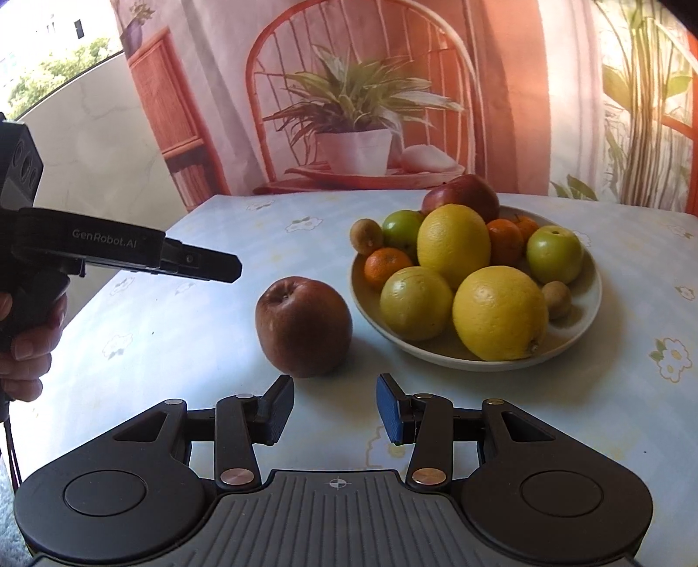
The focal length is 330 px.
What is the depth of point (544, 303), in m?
0.149
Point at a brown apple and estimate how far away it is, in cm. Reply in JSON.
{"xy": [301, 317], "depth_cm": 18.2}
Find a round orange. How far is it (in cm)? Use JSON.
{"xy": [384, 262], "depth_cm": 23.5}
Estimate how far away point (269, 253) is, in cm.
35.4
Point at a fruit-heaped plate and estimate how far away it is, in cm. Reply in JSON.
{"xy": [590, 280], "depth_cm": 18.4}
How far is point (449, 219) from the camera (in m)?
0.209
